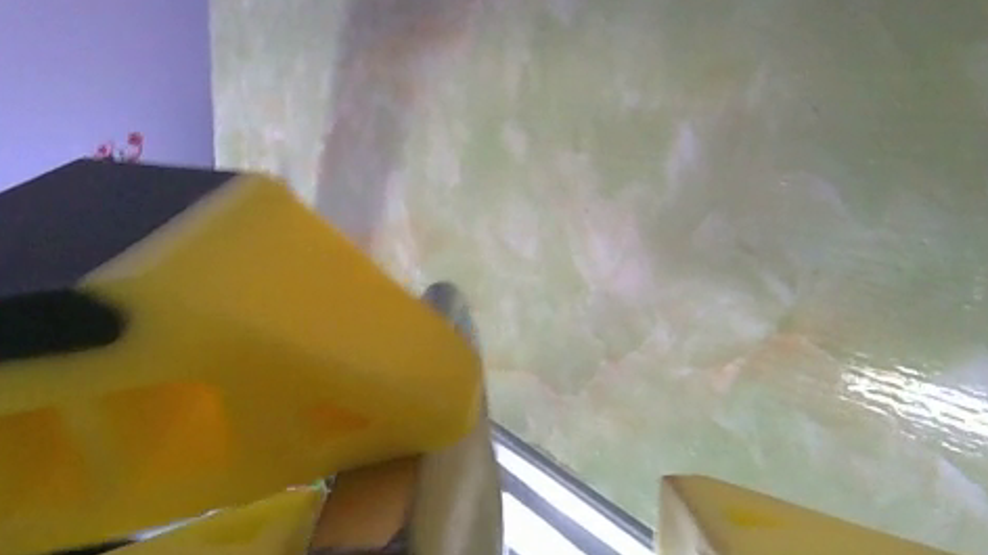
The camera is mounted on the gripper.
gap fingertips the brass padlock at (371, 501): 1 inch
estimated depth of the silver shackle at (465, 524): 3 inches
